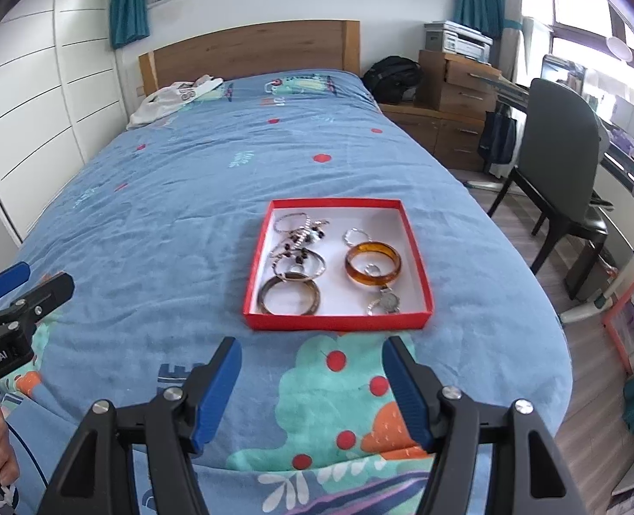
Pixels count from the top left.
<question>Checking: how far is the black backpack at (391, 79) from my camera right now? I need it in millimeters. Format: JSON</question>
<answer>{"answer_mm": 1350}</answer>
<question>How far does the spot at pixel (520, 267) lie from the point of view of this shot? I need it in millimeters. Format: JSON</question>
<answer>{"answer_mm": 347}</answer>
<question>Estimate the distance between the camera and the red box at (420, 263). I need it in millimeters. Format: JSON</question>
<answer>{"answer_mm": 311}</answer>
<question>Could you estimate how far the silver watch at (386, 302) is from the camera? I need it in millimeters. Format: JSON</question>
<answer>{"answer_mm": 305}</answer>
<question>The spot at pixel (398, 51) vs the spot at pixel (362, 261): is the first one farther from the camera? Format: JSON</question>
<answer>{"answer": true}</answer>
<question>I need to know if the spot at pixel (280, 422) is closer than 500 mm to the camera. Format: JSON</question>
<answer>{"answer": true}</answer>
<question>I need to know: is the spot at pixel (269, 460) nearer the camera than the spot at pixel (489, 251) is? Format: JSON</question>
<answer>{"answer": true}</answer>
